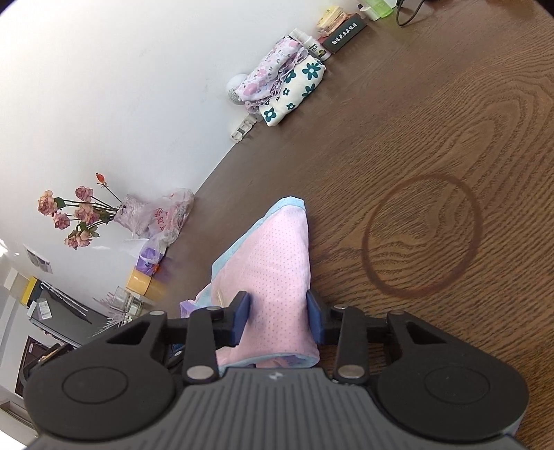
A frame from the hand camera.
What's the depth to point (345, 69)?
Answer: Roughly 33.7 centimetres.
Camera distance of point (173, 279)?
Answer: Point (173, 279) sits about 54.2 centimetres away.
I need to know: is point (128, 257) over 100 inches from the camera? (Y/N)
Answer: N.
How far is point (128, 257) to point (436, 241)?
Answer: Straight line: 159.6 centimetres.
